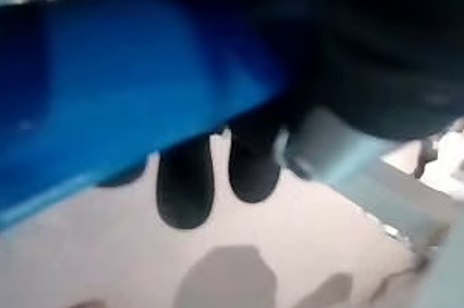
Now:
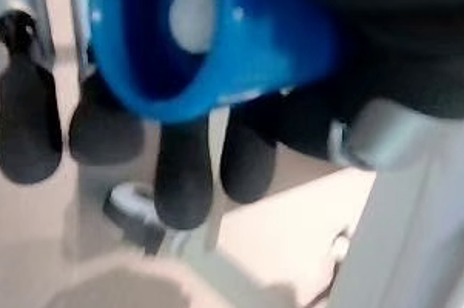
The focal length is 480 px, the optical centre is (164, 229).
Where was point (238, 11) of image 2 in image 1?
moved
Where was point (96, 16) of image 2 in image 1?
moved
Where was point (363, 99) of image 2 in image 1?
on the gripper
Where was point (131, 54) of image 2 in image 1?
moved
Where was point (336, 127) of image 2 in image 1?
on the gripper
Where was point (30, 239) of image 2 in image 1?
hidden
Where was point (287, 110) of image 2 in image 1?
on the gripper
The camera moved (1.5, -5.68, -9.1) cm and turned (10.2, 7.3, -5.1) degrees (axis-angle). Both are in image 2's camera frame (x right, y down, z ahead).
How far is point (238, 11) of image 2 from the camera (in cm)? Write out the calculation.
Match in image 1: it moved, so can't triangulate
Depth ≈ 6.5 cm
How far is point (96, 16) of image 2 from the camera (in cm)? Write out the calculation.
Match in image 1: it moved, so can't triangulate
Depth ≈ 7.5 cm
